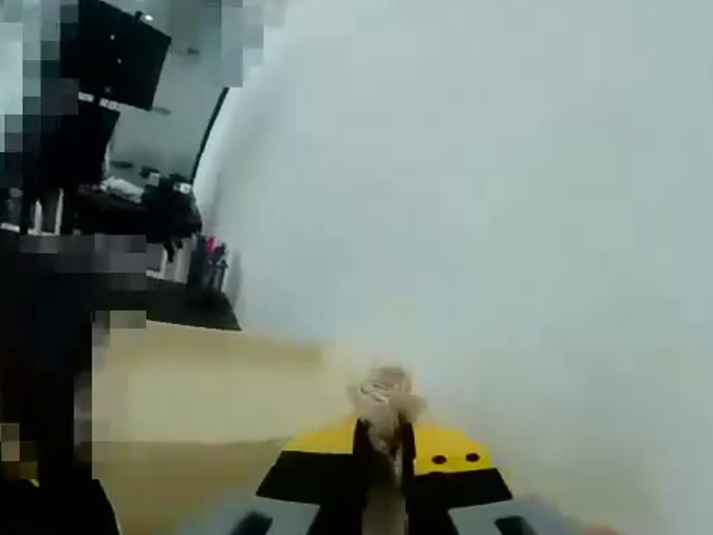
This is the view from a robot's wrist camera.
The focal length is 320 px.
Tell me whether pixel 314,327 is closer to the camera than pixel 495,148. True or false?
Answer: false
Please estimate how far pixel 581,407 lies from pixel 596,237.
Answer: Around 10.0 cm.
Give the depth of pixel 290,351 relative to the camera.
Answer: Close to 29.8 cm.
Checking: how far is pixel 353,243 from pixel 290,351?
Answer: Straight line: 13.0 cm.
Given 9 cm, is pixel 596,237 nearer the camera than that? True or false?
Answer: false
